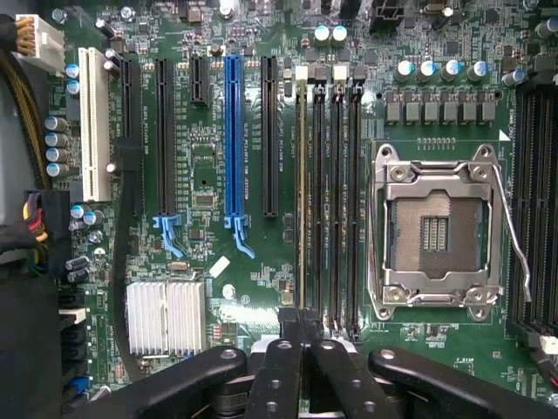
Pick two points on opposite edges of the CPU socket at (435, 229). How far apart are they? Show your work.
Actual span ≈ 8.3 cm
Edges: (434, 305), (436, 161)
Span in pixels = √((436 - 434)² + (305 - 161)²) = 144 px
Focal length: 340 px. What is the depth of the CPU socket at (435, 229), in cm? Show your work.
Distance = focal length × actual span / span in pixels = 340 × 8.3 / 144 = 19.6 cm
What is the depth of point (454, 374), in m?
0.089
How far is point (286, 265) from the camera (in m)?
0.208
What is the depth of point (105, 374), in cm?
21.8
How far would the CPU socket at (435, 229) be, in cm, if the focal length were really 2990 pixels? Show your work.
Distance = focal length × actual span / span in pixels = 2990 × 8.3 / 144 = 172.3 cm
